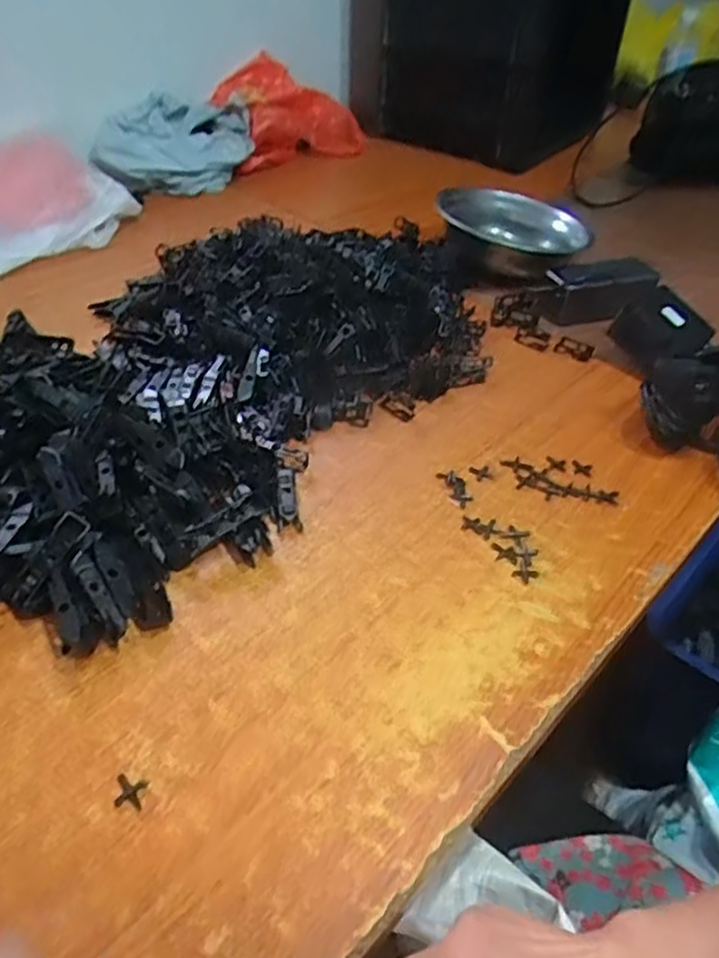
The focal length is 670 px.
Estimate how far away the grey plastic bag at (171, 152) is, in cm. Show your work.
Endpoints: (90, 151), (253, 147)
True span ≈ 26.3 cm
Span in pixels = √((253 - 90)² + (151 - 147)²) = 163 px
Distance from the camera = focal length · true span / span in pixels = 670 · 26.3 / 163 = 108.1 cm
